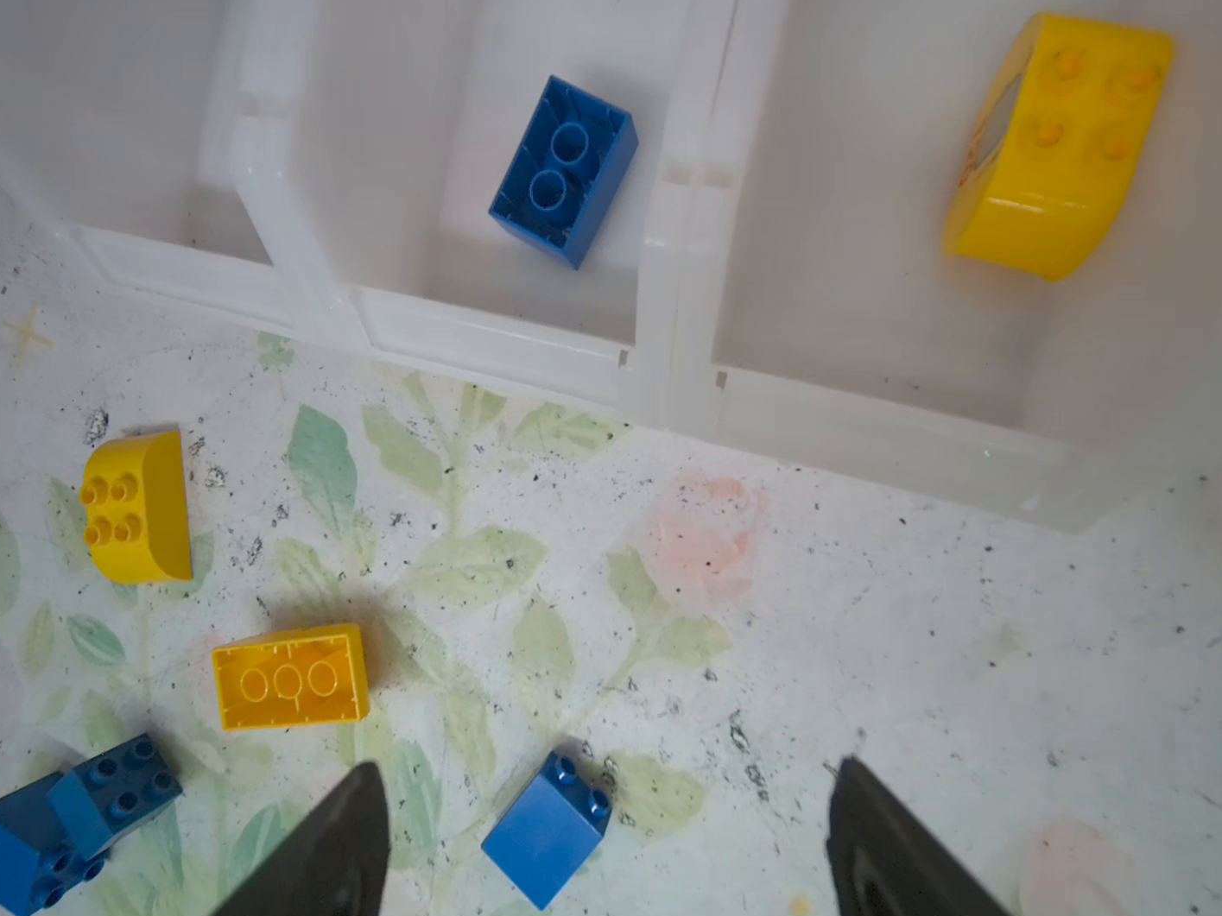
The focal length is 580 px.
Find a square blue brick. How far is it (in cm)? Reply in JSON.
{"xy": [113, 792], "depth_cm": 24.5}
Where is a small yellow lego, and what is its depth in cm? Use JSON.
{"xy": [1068, 105], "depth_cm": 15.0}
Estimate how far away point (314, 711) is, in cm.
22.7
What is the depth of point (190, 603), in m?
0.263
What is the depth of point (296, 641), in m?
0.224
